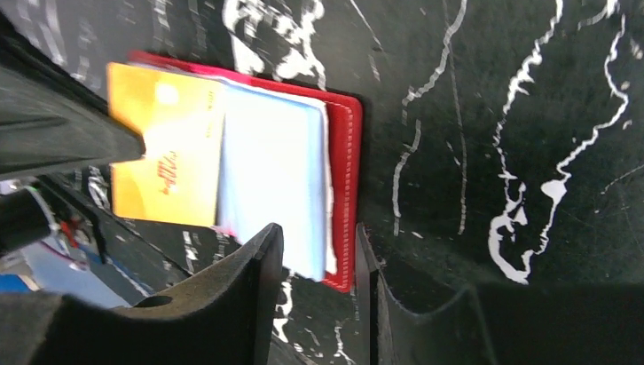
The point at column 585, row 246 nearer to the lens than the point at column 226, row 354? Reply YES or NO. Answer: NO.
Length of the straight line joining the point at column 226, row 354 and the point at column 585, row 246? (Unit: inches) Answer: 4.6 inches.
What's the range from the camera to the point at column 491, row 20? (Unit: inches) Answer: 4.5 inches.
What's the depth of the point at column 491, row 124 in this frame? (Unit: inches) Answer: 5.0 inches.
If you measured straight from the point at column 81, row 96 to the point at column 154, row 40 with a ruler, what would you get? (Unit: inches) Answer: 2.1 inches.
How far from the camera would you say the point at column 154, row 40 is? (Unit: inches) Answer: 8.7 inches.
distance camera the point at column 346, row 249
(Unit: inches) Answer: 7.4 inches.
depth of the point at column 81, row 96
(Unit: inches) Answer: 7.5 inches.
